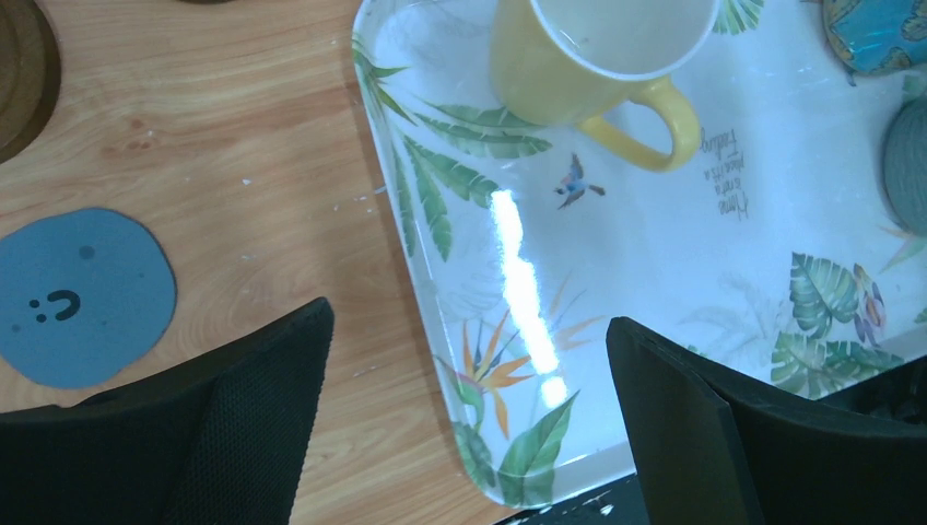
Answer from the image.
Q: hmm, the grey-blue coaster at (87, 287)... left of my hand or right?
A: left
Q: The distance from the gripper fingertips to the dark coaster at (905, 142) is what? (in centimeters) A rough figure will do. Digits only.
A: 35
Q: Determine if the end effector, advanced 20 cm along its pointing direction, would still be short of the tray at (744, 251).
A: No
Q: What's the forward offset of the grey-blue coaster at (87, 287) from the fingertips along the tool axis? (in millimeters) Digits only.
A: 56
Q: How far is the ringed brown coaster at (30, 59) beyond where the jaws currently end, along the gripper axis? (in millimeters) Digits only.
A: 128
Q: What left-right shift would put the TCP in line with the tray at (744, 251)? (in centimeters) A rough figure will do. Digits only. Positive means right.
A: 18
